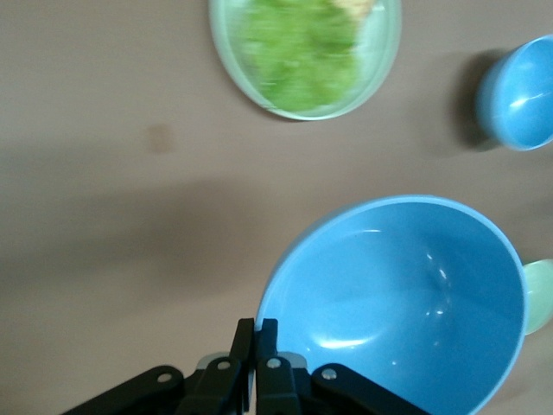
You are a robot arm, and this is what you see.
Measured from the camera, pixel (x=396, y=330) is 19.7 cm away.
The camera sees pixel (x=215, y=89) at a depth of 35.8 cm.
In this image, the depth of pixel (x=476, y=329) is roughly 17.6 cm.
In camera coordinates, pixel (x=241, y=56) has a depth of 34.0 cm.
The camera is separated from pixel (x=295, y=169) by 40.9 cm.
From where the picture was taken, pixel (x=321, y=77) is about 35.7 cm away.
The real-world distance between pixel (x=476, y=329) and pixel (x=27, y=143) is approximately 40.0 cm.
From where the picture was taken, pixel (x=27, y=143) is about 32.2 cm away.
